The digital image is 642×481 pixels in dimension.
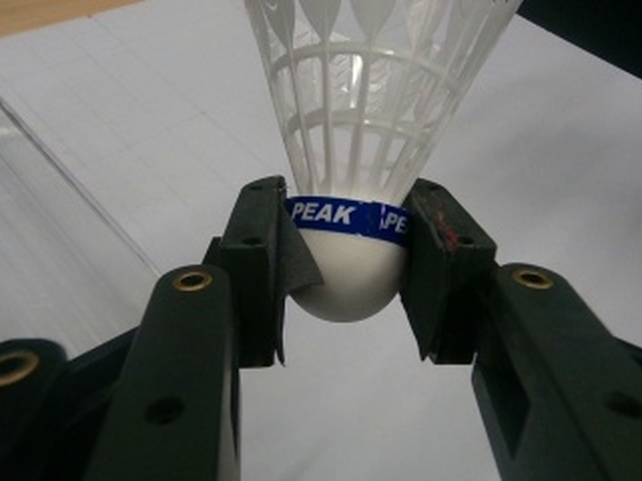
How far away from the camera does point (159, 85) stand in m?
0.32

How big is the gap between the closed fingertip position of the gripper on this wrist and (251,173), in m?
0.19

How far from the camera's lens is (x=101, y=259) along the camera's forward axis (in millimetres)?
231

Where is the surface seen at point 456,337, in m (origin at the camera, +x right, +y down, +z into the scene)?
(0.027, 0.019, 0.087)

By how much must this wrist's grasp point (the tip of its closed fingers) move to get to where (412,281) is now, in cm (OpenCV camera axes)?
(1.7, 1.4, -0.9)

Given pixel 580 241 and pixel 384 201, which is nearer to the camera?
pixel 384 201

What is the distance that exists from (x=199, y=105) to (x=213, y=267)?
0.887 feet

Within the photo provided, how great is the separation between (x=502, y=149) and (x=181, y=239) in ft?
0.86

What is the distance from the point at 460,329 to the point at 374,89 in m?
0.05

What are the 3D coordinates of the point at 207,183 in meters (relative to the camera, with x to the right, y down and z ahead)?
(-0.072, -0.036, 0.276)

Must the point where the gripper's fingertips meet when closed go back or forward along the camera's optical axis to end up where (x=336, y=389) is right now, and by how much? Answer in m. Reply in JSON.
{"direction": "forward", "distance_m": 0.106}

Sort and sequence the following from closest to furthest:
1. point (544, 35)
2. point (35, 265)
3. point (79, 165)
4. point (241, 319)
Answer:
point (241, 319), point (35, 265), point (79, 165), point (544, 35)

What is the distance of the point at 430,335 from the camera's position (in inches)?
3.46

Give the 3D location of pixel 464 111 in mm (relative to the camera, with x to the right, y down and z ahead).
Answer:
(124, -112, 377)

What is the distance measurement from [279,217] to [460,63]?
0.162 ft

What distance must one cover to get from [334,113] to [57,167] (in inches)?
5.22

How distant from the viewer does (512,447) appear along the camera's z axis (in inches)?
2.73

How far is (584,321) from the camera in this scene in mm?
67

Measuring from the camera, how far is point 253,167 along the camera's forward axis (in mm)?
292

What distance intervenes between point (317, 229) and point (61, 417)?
0.06 metres

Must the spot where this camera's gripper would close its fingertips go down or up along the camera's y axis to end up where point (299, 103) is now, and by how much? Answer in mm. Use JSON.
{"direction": "up", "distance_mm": 24}

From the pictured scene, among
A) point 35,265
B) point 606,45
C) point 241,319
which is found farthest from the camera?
point 606,45

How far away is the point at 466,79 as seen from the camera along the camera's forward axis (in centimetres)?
9.1

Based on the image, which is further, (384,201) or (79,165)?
(79,165)

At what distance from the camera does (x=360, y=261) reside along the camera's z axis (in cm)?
9.4

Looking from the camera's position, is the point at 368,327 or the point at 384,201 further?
the point at 368,327

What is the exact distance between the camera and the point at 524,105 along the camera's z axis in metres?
0.40
